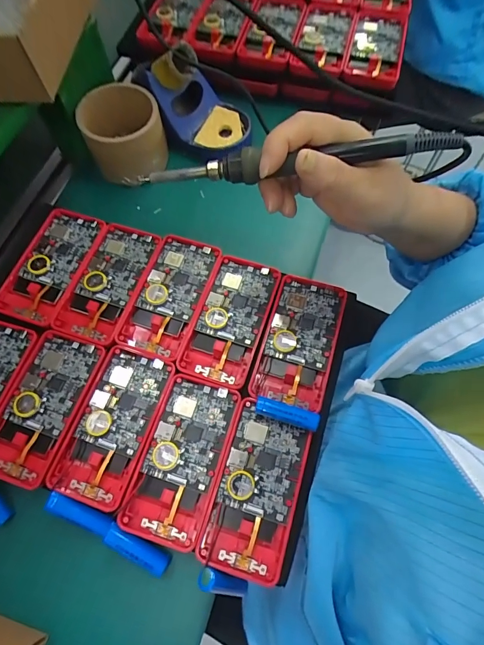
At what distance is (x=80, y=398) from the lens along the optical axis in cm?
31.9

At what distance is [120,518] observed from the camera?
28.0cm

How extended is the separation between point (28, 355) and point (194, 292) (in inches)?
6.23

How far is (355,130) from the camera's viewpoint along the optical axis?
0.25 m

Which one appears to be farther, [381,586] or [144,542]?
[144,542]

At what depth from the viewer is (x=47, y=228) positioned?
1.272 feet

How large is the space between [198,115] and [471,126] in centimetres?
75.4

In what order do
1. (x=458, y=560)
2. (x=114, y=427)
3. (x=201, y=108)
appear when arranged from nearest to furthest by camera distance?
(x=458, y=560) → (x=114, y=427) → (x=201, y=108)

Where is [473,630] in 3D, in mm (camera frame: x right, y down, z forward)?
(91, 121, 147)

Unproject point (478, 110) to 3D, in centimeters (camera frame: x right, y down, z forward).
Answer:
(54.6, -49.0, 86.8)

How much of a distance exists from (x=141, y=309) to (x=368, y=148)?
23.0 cm

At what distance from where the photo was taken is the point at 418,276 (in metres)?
0.35

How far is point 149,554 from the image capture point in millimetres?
275

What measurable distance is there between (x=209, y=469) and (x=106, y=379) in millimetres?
117

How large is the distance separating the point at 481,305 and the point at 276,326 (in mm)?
180

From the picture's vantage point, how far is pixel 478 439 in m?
0.20

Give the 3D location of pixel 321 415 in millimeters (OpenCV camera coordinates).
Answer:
(64, 75, 301)

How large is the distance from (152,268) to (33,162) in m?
0.34

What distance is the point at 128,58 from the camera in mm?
486

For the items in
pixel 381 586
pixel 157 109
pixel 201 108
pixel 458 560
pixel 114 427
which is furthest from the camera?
pixel 201 108

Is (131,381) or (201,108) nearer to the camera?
(131,381)

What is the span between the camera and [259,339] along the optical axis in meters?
0.34

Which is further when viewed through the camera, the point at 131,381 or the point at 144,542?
the point at 131,381
